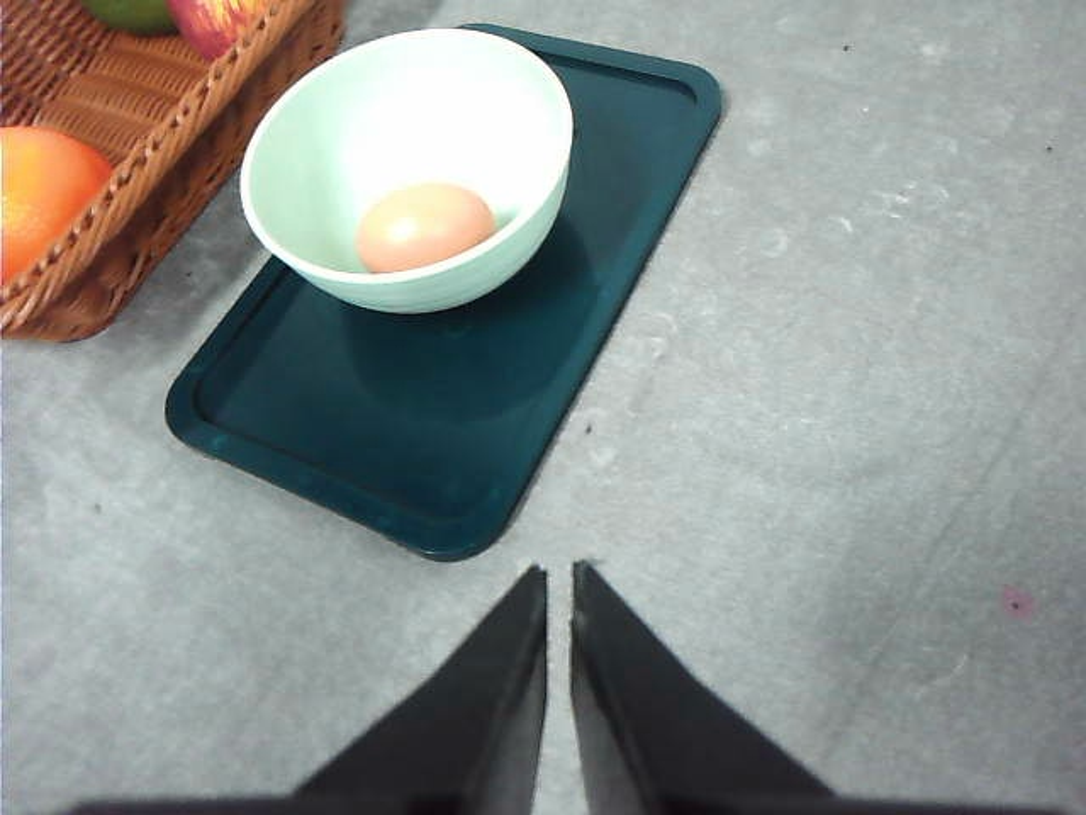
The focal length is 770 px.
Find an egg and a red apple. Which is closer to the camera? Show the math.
Egg: at (419, 224), depth ≈ 31.6 cm
Red apple: at (212, 29), depth ≈ 37.6 cm
Compare the depths: 31.6 < 37.6
Closer to the camera: egg
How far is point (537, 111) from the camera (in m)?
0.317
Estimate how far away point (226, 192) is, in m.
0.395
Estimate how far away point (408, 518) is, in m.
0.289
